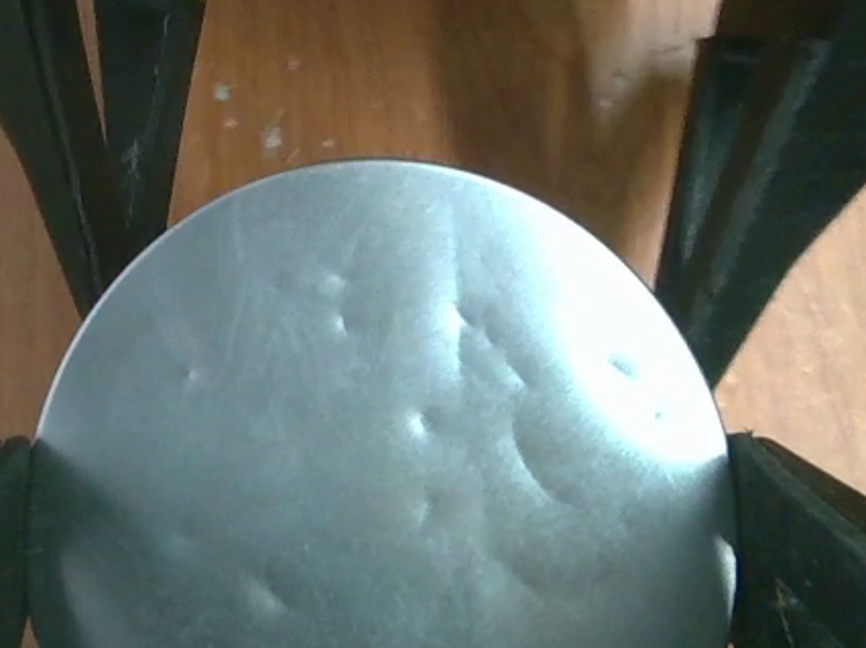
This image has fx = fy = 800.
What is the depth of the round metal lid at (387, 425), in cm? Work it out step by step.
Actual size ≈ 7.9 cm
Endpoints: (39, 425), (720, 425)
Size in the image = 720 - 39 = 681 px
Distance = focal length · actual size / size in the image = 800 · 7.9 / 681 = 9.3 cm
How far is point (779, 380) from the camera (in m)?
0.150
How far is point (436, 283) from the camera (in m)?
0.096
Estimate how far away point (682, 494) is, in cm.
8.8
